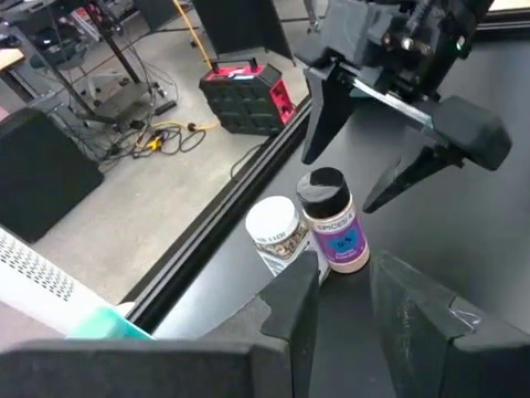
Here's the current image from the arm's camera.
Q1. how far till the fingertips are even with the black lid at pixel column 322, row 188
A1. 19.2 centimetres forward.

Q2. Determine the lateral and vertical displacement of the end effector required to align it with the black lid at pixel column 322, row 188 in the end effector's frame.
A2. Move 0.2 centimetres left and 3.7 centimetres down.

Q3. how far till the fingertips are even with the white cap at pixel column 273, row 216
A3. 18.5 centimetres forward.

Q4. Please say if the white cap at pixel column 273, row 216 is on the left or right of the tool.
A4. That's left.

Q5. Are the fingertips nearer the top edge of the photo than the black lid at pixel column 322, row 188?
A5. No.

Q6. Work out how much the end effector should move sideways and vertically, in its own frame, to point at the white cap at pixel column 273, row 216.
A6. Go 4.4 centimetres left and 5.9 centimetres down.

